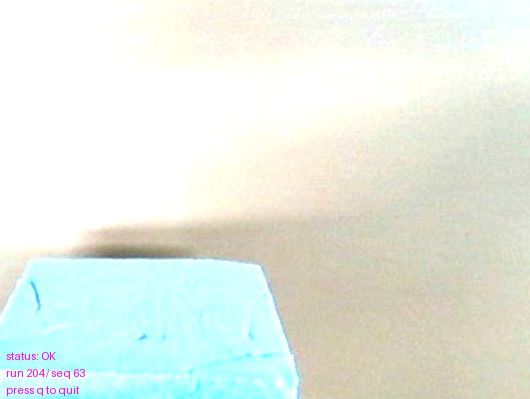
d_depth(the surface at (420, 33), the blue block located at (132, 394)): 6 centimeters
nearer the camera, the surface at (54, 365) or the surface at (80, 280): the surface at (54, 365)
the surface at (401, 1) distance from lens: 18 centimeters
